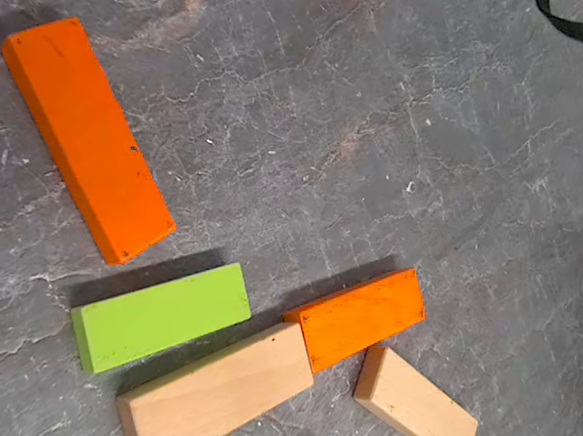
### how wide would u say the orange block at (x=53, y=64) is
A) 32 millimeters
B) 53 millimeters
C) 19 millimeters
A) 32 millimeters

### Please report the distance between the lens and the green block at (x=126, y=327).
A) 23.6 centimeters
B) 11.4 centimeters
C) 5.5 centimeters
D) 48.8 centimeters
A) 23.6 centimeters

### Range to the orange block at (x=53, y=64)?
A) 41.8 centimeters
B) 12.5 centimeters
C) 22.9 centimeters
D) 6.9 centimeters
C) 22.9 centimeters

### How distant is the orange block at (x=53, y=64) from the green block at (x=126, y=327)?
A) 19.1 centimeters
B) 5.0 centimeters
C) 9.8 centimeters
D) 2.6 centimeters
C) 9.8 centimeters

